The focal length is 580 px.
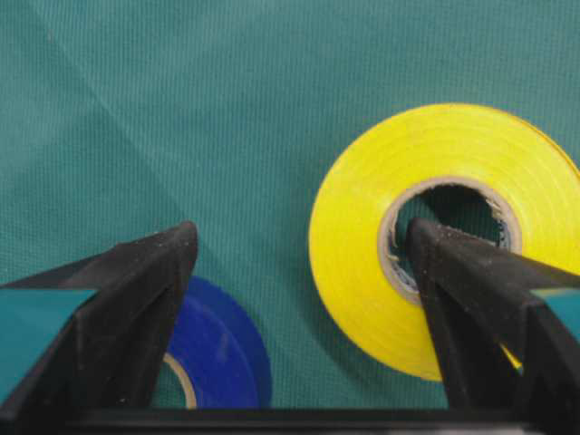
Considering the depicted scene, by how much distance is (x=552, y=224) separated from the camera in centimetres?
14.3

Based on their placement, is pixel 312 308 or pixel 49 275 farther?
pixel 312 308

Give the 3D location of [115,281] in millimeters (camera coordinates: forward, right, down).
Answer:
(111, -32, 13)

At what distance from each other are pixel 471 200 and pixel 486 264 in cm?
4.9

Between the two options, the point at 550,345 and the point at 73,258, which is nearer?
the point at 550,345

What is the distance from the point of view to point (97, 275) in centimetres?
11.5

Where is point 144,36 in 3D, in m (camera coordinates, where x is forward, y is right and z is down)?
(0.180, -0.043, -0.055)

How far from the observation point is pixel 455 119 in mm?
146

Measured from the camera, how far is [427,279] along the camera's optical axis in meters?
0.146

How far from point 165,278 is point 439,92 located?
0.092 metres

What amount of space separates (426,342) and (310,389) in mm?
46

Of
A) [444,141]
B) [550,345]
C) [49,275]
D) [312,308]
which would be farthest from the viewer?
[312,308]

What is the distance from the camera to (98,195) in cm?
18.8

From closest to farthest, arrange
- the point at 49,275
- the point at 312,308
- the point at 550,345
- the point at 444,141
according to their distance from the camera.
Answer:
the point at 550,345 < the point at 49,275 < the point at 444,141 < the point at 312,308

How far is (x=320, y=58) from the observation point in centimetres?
17.0

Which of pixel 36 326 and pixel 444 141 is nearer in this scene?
pixel 36 326

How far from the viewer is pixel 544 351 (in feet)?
0.290

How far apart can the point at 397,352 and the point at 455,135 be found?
5.8 cm

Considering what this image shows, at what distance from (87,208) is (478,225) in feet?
0.402

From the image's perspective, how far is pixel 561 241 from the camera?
14.2cm

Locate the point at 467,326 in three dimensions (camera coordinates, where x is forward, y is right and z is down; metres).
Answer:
(0.135, 0.043, 0.026)

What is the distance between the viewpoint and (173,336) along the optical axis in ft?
0.549
